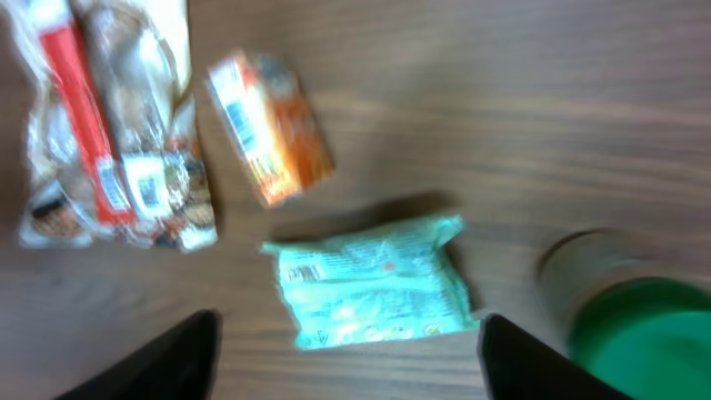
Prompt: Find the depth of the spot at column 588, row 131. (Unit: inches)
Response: 7.1 inches

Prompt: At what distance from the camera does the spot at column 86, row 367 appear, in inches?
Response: 13.2 inches

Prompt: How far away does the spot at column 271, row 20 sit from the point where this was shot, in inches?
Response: 8.2 inches

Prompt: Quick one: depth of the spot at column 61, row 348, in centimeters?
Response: 33.9 centimeters

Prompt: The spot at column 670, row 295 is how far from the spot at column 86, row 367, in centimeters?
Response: 43.8 centimeters

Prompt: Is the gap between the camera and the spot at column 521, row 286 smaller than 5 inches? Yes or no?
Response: No

